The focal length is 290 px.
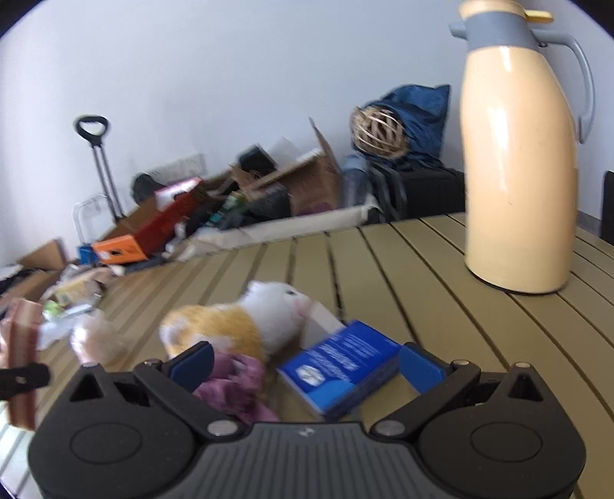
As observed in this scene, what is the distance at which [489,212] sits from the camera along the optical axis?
239 millimetres

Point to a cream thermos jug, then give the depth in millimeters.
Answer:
(518, 154), 187 millimeters

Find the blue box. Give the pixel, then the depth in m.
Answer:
(341, 365), 0.182 m

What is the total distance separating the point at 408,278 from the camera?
0.319m

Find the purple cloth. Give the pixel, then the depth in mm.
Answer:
[234,384], 161 mm

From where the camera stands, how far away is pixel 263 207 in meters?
0.578

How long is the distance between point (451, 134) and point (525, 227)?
0.949 meters

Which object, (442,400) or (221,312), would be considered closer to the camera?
(442,400)

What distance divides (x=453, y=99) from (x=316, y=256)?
97.2cm

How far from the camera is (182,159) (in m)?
0.997

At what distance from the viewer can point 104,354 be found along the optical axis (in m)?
0.260

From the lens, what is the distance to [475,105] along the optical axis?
20.7cm

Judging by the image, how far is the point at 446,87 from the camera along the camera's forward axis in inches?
27.56

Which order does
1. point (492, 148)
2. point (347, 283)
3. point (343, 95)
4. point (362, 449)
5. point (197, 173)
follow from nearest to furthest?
point (362, 449), point (492, 148), point (347, 283), point (343, 95), point (197, 173)

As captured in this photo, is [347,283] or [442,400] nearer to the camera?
[442,400]

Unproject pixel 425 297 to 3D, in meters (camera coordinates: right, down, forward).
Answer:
(0.120, 0.022, 0.276)

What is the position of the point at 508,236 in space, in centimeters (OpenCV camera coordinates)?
(19.5, -3.9, 22.7)

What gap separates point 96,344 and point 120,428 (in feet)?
0.940

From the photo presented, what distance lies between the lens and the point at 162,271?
542 millimetres

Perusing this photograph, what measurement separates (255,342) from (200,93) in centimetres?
108.7

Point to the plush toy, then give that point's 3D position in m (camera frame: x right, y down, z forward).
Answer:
(238, 323), at (-0.053, 0.034, 0.207)
